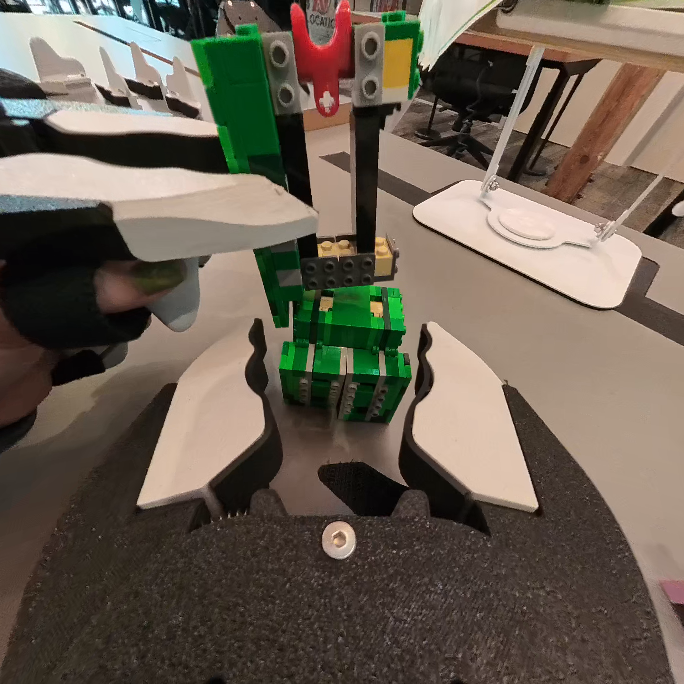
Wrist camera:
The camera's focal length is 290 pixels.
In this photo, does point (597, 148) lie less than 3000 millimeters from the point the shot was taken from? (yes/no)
yes
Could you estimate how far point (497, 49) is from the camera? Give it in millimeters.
Approximately 1130 millimeters.
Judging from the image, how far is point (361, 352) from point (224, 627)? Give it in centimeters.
Close to 11.4 centimeters.
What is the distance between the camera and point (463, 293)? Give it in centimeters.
Close to 26.0 centimeters.
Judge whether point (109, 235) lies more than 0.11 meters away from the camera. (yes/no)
no
